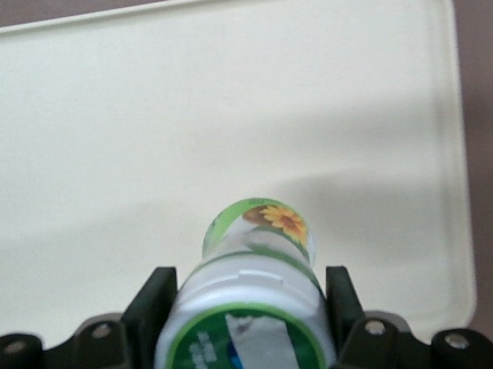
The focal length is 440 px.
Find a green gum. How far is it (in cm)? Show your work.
Pixel: (251, 314)
Opposite edges: (175, 301), (324, 301)
Size in pixels = 324 - 175 = 149 px
True size: about 4.3 cm
Distance = focal length * true size / size in pixels = 440 * 4.3 / 149 = 12.7 cm
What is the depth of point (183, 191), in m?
0.311
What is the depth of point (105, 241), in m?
0.318
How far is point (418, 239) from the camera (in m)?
0.317
